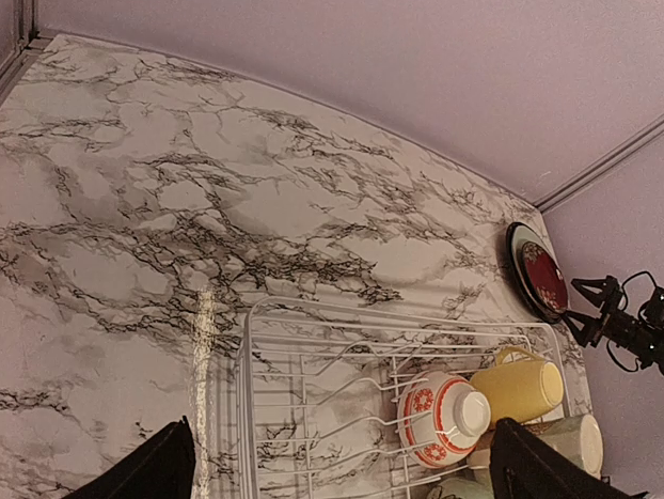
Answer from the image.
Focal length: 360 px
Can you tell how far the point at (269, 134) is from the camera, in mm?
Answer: Approximately 471mm.
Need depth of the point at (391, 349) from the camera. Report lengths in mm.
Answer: Approximately 409mm.
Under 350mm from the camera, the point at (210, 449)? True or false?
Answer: True.
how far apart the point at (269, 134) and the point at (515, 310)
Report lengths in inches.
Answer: Approximately 19.8in.
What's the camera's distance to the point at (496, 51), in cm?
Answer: Approximately 49.2cm.
